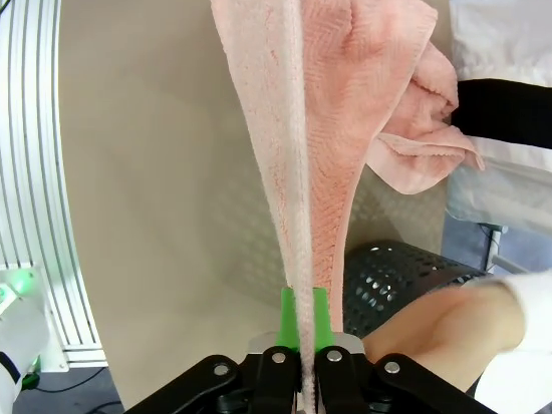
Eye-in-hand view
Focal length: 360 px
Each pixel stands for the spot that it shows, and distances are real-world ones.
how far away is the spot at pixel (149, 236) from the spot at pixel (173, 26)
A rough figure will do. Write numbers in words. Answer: twenty-eight centimetres
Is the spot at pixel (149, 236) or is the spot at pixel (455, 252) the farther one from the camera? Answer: the spot at pixel (455, 252)
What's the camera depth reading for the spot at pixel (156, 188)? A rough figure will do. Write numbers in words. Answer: forty-seven centimetres
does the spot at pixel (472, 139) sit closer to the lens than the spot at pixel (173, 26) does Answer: no
